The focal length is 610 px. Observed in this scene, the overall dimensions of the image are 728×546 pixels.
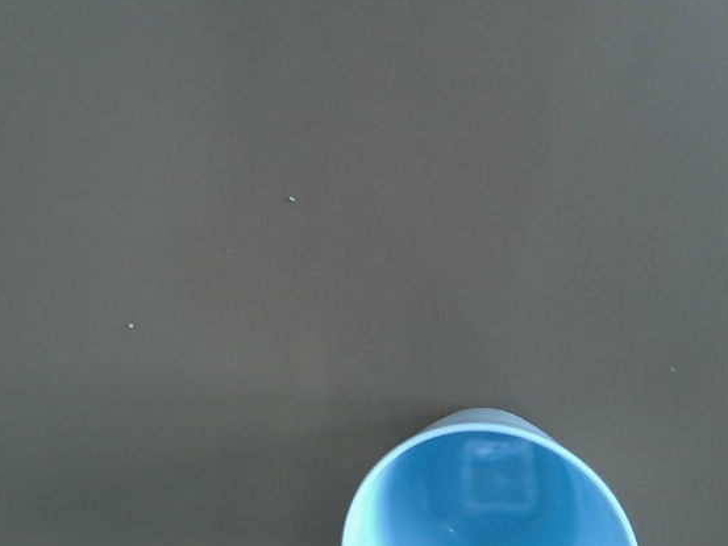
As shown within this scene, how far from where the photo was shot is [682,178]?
0.233 m

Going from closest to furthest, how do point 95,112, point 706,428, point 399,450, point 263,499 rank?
1. point 399,450
2. point 706,428
3. point 263,499
4. point 95,112

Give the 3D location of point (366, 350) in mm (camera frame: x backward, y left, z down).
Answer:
(-254, -1, 33)

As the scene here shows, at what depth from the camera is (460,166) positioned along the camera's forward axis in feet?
0.821

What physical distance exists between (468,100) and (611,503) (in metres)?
0.161

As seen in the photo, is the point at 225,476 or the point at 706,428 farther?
the point at 225,476

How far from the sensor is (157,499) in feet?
0.888

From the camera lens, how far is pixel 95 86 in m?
0.288

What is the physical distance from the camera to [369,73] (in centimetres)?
26.0

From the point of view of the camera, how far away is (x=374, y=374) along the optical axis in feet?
0.830

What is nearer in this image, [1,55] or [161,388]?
[161,388]

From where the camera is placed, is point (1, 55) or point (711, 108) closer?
point (711, 108)

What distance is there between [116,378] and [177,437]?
0.132 feet

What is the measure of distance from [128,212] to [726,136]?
0.251 metres

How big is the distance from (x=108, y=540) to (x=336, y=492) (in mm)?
111

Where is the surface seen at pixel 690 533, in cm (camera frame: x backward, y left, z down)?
(-22.6, -12.1, 9.7)

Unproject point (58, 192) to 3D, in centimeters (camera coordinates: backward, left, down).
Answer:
(-28.9, 14.6, -3.8)

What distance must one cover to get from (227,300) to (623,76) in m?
0.187

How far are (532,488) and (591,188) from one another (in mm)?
119

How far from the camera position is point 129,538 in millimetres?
273

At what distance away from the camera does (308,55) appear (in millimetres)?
266

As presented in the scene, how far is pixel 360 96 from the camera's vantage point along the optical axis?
0.855 feet

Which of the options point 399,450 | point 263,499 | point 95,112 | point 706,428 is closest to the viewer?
point 399,450
